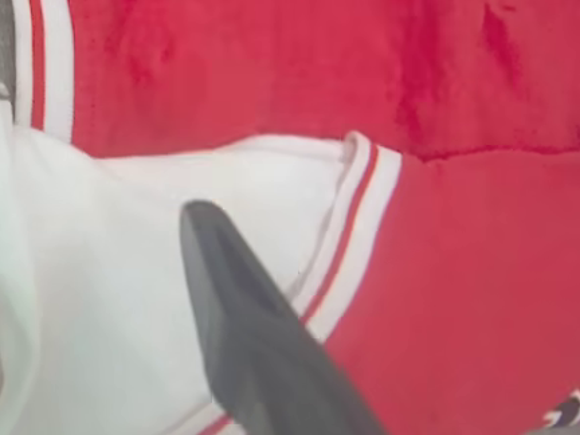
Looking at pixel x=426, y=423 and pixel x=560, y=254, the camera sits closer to pixel x=426, y=423.
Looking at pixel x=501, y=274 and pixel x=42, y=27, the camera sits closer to pixel x=42, y=27.
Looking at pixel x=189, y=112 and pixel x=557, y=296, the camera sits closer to pixel x=189, y=112.
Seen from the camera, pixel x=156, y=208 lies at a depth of 6.4 inches.
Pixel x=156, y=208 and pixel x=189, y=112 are 1.6 inches apart.
